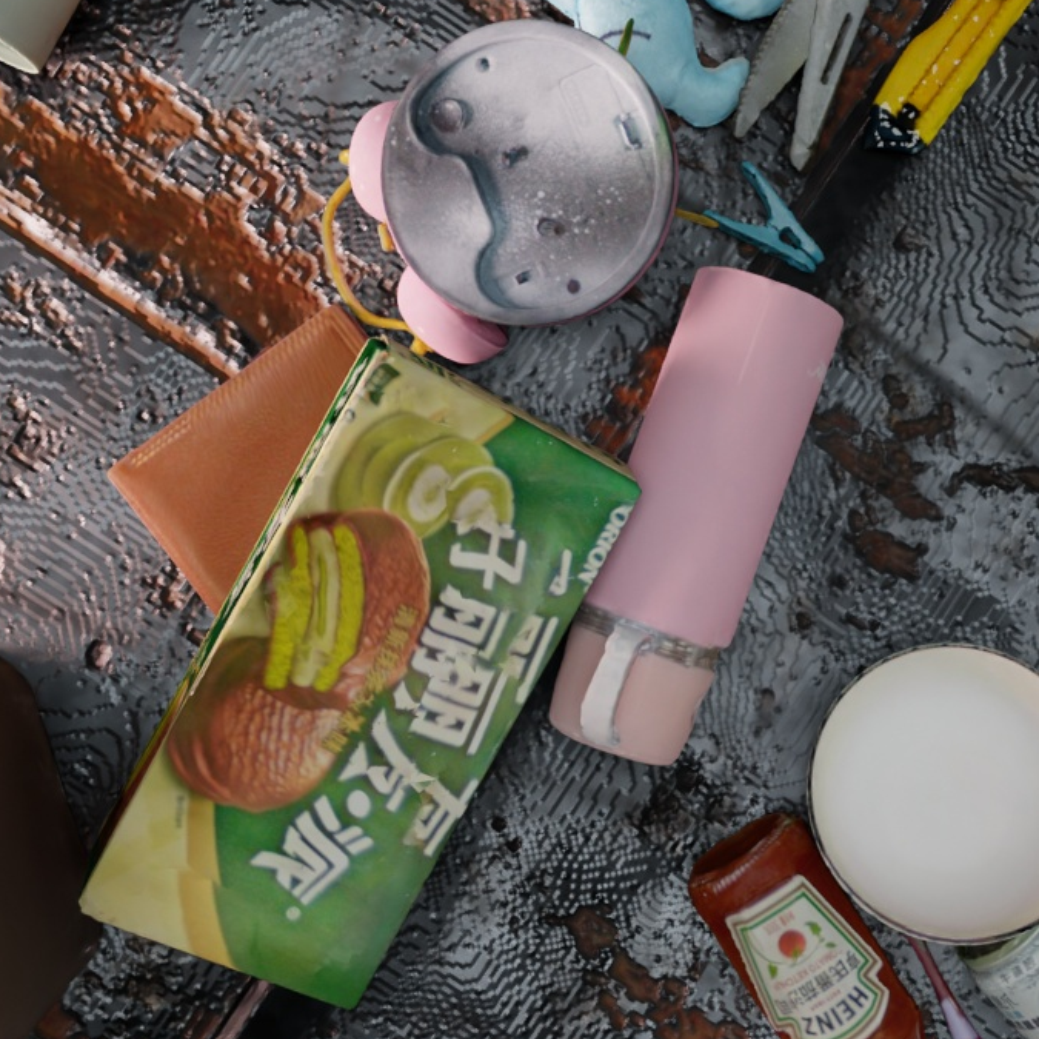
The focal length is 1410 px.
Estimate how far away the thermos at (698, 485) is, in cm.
57.0
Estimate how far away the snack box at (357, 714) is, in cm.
54.9
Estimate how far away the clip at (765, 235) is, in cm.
61.2
